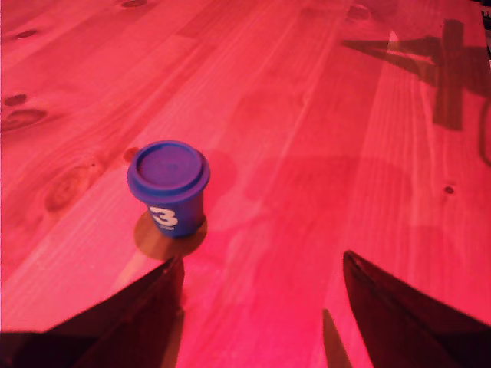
On a centred gripper, which side is a bumper pad against the upright capsule at (169, 186) least needed, right or left?
Right.
Would panning the wrist camera slightly left bring the upright capsule at (169, 186) nearer the image centre?
Yes.
